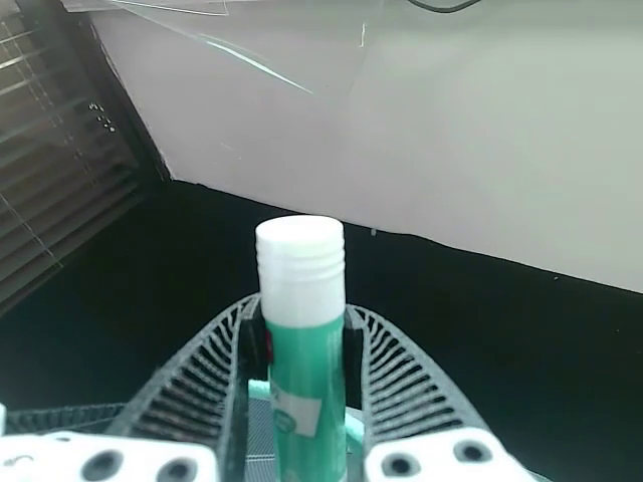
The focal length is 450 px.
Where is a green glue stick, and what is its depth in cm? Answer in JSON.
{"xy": [299, 342], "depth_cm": 11.9}
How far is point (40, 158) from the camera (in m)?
0.545
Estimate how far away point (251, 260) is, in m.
0.501
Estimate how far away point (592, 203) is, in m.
0.329
